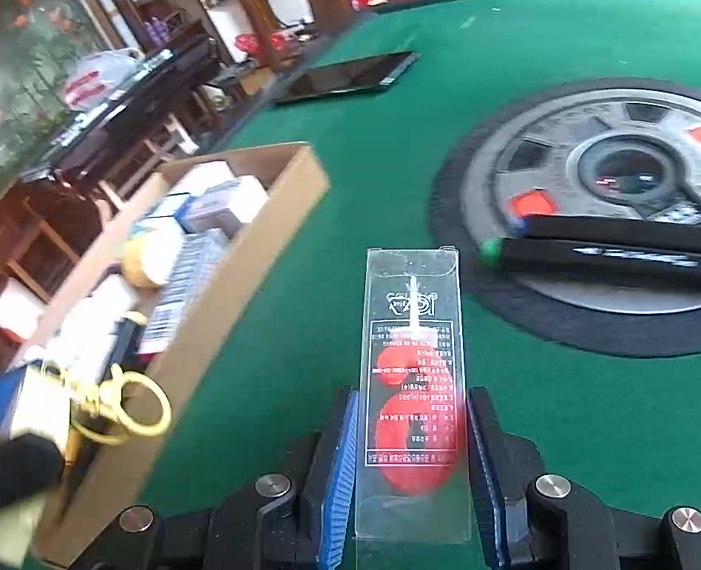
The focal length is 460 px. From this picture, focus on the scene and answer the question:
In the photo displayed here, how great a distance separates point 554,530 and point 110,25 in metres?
3.611

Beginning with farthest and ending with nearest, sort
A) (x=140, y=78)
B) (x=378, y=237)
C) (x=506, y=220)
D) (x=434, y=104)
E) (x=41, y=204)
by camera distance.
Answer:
(x=41, y=204) → (x=140, y=78) → (x=434, y=104) → (x=378, y=237) → (x=506, y=220)

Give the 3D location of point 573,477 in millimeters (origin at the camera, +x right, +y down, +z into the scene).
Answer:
(73, 65, 130)

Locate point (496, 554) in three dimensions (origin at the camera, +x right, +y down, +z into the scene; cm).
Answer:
(2.4, 4.6, 6.5)

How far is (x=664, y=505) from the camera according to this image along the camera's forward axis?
10.8 centimetres

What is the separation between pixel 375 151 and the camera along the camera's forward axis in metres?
0.320

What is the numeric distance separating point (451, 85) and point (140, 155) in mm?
1869

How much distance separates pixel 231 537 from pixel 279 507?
1.2 centimetres

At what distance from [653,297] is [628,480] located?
0.077 metres

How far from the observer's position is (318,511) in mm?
72

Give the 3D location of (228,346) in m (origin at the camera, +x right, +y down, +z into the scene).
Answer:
(-0.069, 0.034, 0.250)

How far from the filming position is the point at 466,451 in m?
0.106

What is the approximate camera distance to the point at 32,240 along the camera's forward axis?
222.3 centimetres

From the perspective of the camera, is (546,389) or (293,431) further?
(293,431)

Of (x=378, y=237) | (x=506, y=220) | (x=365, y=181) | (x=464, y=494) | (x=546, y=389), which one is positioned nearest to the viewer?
(x=464, y=494)

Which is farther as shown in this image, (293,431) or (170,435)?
(170,435)

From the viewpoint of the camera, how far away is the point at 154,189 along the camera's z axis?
39.8 centimetres

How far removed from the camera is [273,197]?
0.263 m

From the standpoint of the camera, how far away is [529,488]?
74mm

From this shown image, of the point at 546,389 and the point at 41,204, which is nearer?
the point at 546,389

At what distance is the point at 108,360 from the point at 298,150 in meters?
0.179

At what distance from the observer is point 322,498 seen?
0.247ft

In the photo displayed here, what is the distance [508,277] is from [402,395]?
0.338 feet
